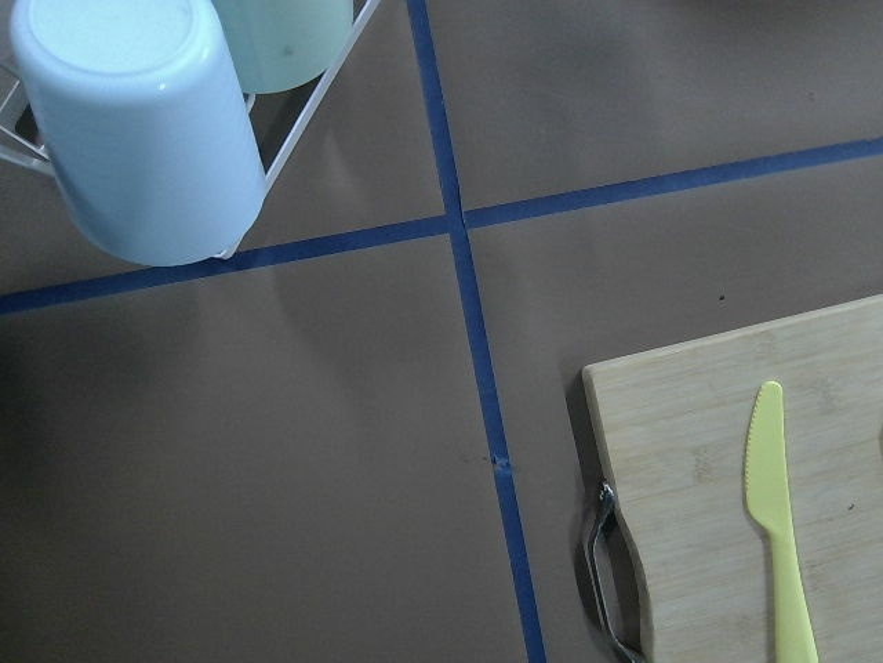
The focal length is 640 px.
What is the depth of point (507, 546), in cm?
35.1
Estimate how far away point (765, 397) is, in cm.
34.1
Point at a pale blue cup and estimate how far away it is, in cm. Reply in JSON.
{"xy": [130, 82], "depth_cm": 18.2}
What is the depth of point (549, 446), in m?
0.351
